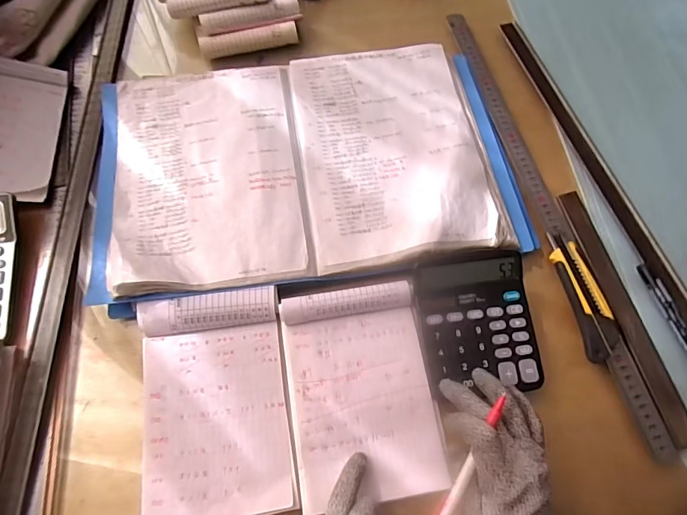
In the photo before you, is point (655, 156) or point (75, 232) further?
point (655, 156)

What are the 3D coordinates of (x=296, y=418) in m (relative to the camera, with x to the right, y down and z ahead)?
(-0.045, 0.154, 0.409)

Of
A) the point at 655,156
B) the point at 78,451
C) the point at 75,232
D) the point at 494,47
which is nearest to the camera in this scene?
the point at 78,451

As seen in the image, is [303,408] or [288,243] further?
[288,243]

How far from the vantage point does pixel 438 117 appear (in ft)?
1.754

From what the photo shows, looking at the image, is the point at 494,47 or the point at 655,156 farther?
the point at 494,47

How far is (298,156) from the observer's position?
0.516 meters

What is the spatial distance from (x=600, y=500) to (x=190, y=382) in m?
0.415

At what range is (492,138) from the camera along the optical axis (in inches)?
21.27

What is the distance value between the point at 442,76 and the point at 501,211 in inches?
8.12

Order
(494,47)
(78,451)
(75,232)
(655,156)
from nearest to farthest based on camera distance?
(78,451), (75,232), (655,156), (494,47)

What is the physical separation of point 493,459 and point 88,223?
0.482 meters

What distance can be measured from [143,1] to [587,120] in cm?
67.5

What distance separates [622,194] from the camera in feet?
1.708

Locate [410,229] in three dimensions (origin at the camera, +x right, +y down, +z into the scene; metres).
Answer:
(0.073, -0.031, 0.469)

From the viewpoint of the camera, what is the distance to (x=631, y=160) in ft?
1.814

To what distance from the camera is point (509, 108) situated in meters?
0.587

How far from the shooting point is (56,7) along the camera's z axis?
0.635m

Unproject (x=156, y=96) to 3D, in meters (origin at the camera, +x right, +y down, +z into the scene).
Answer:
(-0.242, -0.208, 0.555)

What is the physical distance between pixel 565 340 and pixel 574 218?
0.147 meters

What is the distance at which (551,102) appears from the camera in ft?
1.897

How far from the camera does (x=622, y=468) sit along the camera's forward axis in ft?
1.366

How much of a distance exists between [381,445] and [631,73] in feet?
1.994
